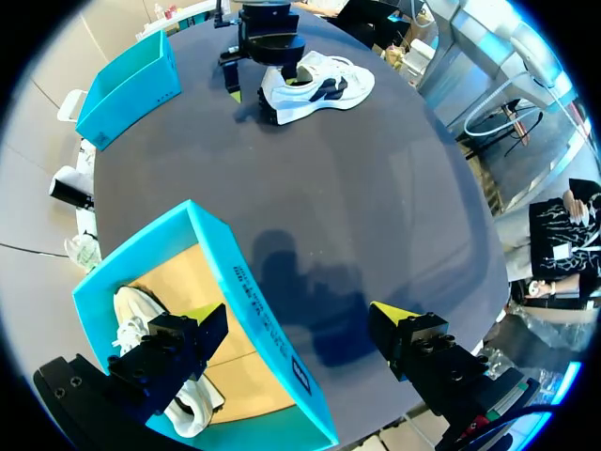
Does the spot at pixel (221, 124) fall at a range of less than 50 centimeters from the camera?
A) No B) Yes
B

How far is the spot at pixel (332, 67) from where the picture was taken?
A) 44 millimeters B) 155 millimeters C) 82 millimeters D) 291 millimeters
D

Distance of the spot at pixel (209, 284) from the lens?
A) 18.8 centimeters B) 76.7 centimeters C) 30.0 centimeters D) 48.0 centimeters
C

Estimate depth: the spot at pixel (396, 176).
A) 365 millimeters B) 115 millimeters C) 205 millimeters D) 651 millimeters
A

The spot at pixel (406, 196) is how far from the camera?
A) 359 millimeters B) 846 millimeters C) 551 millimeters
A

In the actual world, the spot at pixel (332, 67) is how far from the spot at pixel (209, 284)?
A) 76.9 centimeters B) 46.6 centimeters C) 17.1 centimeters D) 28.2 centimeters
B

